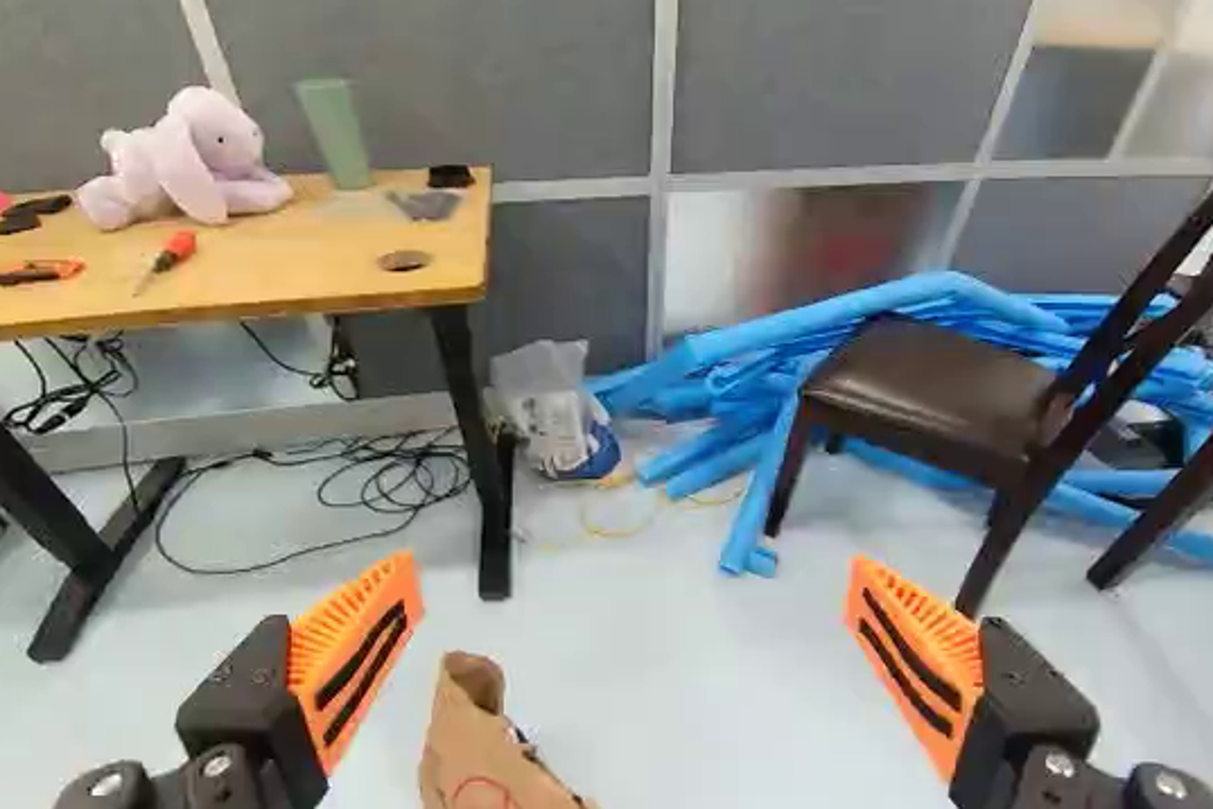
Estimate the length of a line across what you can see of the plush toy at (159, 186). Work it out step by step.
Actual size ≈ 29.2 cm
Endpoints: (92, 223), (261, 132)
Size in pixels = sqrt((261 - 92)^2 + (223 - 132)^2) = 192 px
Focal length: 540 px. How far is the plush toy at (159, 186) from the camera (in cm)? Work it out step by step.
Distance = focal length * actual size / size in pixels = 540 * 29.2 / 192 = 82.1 cm
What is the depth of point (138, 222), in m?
0.86
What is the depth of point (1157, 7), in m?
1.19
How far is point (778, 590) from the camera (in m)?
1.19
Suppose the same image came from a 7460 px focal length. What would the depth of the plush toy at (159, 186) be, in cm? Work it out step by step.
Distance = focal length * actual size / size in pixels = 7460 * 29.2 / 192 = 1134.5 cm
